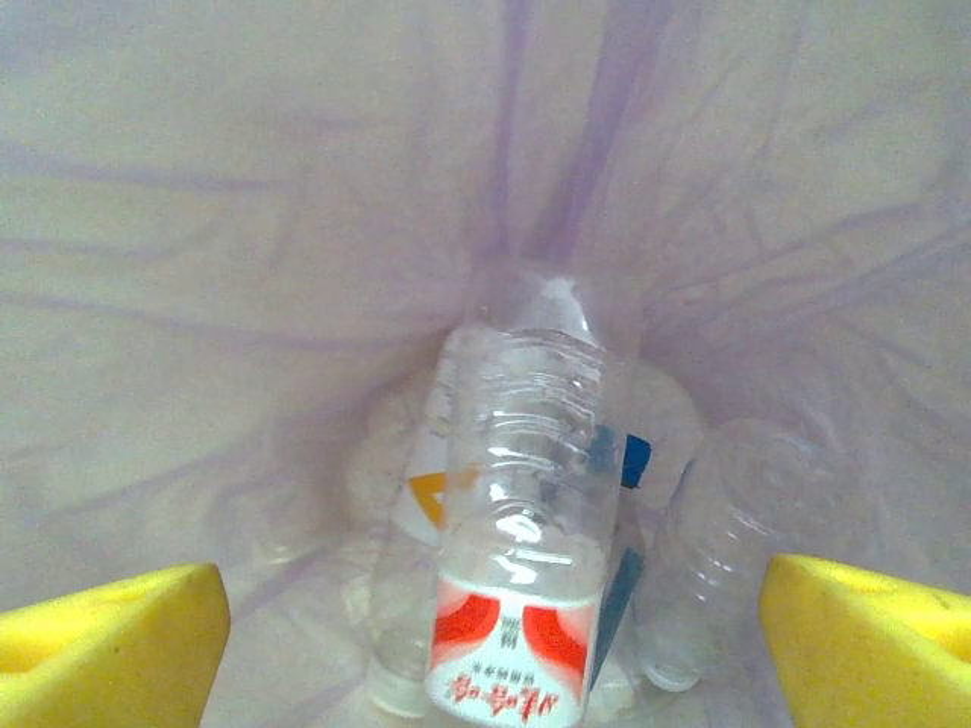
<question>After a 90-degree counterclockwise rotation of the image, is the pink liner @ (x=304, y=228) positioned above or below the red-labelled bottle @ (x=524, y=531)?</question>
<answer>below</answer>
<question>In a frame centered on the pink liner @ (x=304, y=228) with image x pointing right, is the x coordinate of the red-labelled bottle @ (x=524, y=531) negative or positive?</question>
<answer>positive</answer>
